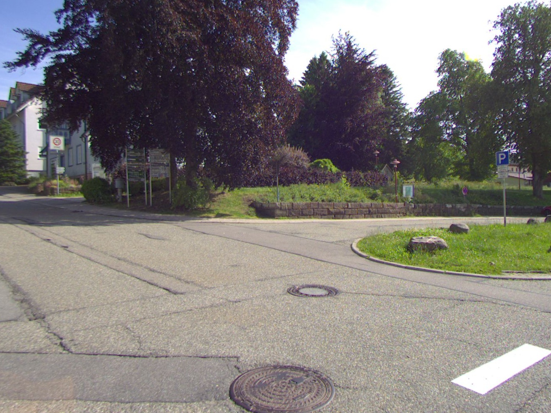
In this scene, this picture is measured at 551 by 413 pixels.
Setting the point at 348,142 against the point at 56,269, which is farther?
the point at 348,142

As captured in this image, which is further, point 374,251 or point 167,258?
point 374,251

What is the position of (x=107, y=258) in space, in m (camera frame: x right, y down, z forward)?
(-3.40, 1.02, 8.46)

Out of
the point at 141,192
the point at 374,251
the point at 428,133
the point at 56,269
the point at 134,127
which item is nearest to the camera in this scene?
the point at 56,269

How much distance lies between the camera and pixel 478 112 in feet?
141

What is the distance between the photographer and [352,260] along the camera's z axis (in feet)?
30.0

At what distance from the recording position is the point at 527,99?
134 ft

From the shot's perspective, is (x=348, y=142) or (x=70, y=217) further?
(x=348, y=142)

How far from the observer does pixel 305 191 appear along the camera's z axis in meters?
23.6

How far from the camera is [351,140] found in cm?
6324

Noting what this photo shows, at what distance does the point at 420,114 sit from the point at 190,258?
69.6 metres

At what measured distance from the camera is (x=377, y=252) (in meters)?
9.81

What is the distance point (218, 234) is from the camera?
502 inches

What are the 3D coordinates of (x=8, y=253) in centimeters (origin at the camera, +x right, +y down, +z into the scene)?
(-554, 94, 864)

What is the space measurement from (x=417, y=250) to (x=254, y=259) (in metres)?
3.82

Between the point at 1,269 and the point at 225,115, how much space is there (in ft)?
33.3

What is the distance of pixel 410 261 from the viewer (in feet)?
29.3

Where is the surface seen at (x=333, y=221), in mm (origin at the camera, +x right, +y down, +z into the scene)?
(2694, 672, 19065)

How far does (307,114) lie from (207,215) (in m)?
53.1

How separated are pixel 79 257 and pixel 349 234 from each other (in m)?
7.86

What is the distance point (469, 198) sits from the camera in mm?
36325

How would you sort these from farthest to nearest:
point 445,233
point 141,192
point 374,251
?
point 141,192
point 445,233
point 374,251

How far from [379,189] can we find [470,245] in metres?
18.4
